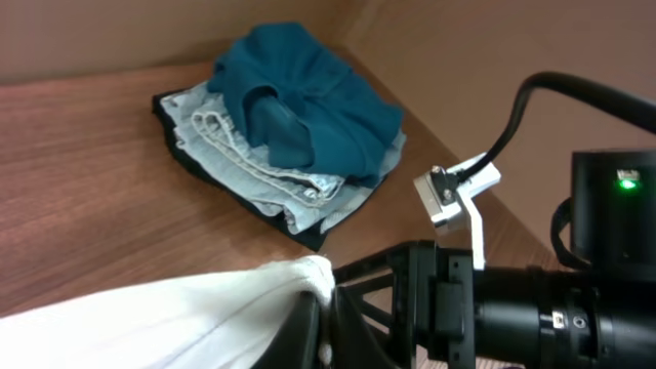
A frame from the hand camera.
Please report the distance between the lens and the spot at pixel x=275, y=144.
About 35.0 centimeters.
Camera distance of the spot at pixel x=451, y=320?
About 16.4 centimeters.
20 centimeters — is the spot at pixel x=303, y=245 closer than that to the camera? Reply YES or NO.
NO.
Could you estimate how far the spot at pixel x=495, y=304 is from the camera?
About 18.0 centimeters.
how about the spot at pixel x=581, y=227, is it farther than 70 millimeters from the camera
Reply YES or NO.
YES.
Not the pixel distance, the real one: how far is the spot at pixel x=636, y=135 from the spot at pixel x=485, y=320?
About 54.9 centimeters.
